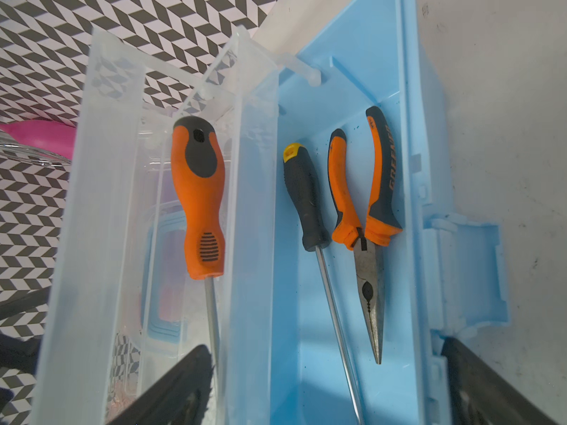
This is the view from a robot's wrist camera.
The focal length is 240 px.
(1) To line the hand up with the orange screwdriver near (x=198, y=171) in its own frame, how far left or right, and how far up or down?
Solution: Left by 2.3 inches / up by 2.0 inches.
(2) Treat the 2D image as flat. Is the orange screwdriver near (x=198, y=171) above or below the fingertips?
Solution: Above.
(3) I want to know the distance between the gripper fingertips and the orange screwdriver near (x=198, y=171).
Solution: Approx. 3.9 inches.
